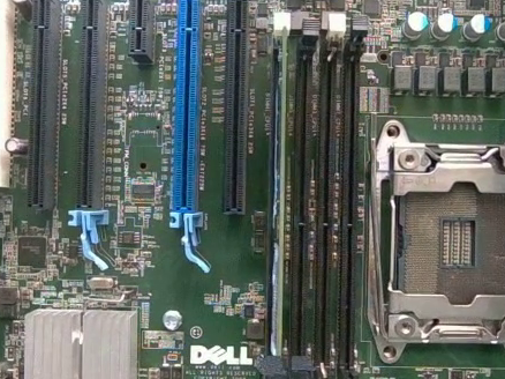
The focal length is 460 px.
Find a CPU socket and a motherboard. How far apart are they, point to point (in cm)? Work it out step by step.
CPU socket: at (460, 242), depth ≈ 19.3 cm
Motherboard: at (224, 147), depth ≈ 19.3 cm
Gap across the image ≈ 10.9 cm
Depth gap = 19.3 - 19.3 = 0.0 cm
Distance = √(gap across the image² + depth gap²) = √(10.9² + 0.0²) = 10.9 cm
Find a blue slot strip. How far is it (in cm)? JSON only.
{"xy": [186, 218], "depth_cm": 18.2}
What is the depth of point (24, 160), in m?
0.20
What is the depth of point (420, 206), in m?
0.19
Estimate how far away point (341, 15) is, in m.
0.18
